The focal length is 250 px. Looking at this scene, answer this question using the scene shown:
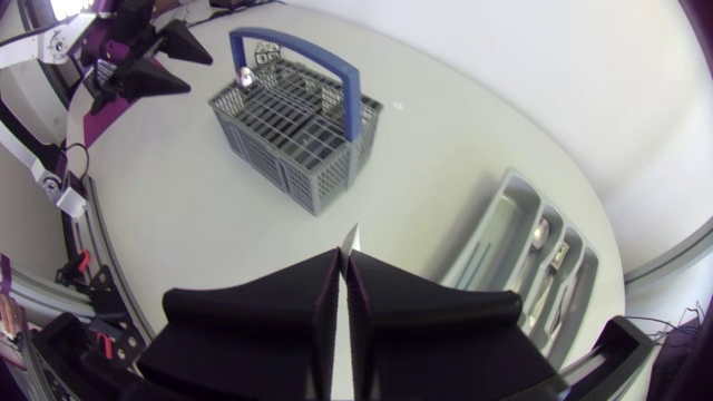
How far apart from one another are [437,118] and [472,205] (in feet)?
0.662

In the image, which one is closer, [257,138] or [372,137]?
[257,138]

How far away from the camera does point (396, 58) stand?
60.2 centimetres

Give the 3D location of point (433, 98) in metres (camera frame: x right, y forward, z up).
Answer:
(0.198, 0.526, 0.202)

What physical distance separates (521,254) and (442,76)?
0.479 m

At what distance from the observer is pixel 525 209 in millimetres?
371

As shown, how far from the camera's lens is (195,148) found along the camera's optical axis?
1.397ft

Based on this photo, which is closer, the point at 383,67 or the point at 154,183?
the point at 154,183

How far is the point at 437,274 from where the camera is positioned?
1.096 ft

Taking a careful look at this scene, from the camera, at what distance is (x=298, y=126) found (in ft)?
0.977

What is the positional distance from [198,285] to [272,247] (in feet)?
0.428

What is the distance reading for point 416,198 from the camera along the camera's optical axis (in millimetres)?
395

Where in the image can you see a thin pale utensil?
(353,238)

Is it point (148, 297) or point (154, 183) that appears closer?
point (148, 297)

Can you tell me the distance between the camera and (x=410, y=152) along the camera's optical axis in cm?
44.3

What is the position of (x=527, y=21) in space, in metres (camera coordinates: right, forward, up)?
(0.420, 0.377, 0.385)

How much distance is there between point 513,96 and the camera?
54.3cm

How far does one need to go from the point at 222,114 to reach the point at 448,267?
0.392m
